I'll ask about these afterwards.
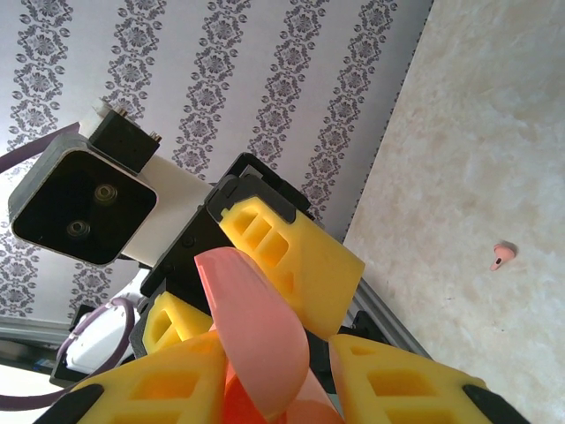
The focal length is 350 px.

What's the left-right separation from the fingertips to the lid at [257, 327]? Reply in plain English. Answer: That's 0.006 meters left.
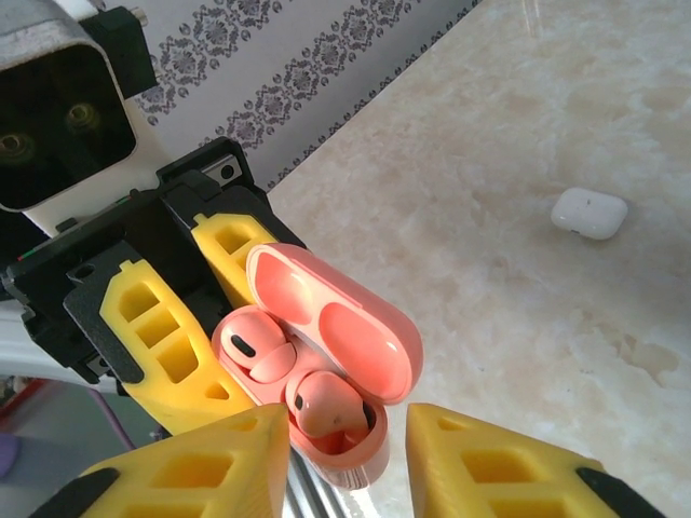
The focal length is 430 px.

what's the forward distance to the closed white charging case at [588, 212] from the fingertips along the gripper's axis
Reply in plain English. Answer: Looks like 0.301 meters.
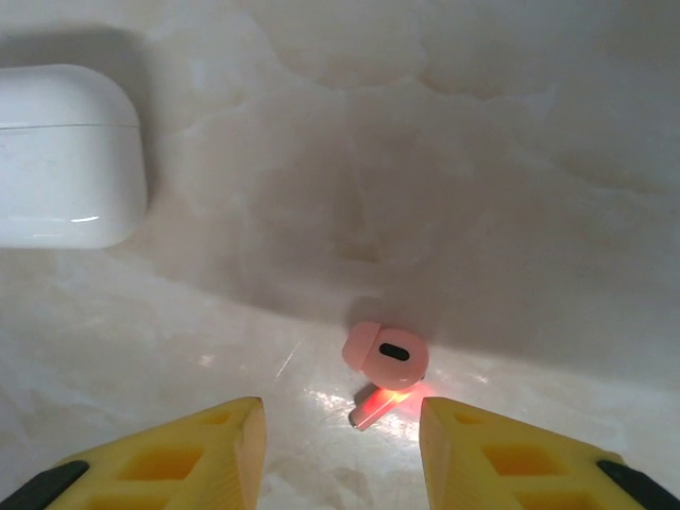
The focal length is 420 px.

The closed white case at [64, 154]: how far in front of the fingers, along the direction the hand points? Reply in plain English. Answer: Around 0.028 meters to go.
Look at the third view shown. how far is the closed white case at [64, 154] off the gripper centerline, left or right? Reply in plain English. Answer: Estimate: 0.064 meters left.
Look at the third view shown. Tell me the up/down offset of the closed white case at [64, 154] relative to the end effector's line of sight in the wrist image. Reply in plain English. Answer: Estimate: 0.053 meters up.
